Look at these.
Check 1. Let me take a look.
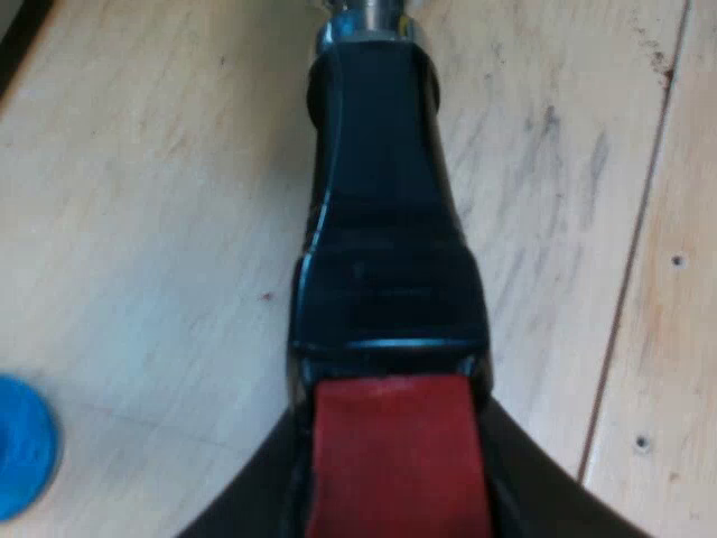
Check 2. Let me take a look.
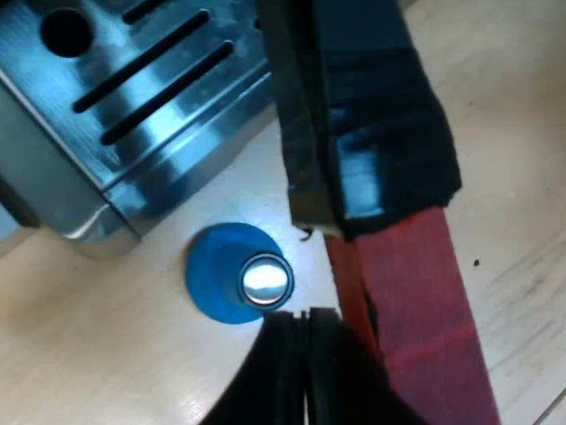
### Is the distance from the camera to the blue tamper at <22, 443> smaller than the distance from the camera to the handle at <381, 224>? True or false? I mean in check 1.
False.

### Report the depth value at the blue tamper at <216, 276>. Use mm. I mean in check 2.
267

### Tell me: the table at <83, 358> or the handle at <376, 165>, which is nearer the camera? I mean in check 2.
handle

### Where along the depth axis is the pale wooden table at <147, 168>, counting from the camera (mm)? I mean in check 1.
264

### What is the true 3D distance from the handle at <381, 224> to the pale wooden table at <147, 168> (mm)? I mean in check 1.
192

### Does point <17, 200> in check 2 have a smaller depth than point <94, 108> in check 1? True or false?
True.

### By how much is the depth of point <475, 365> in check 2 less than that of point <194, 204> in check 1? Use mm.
164

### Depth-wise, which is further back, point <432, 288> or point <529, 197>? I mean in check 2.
point <529, 197>

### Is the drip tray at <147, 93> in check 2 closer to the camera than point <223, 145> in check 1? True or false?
True.

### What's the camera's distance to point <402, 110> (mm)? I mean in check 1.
115

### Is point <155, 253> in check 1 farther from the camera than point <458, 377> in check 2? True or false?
True.

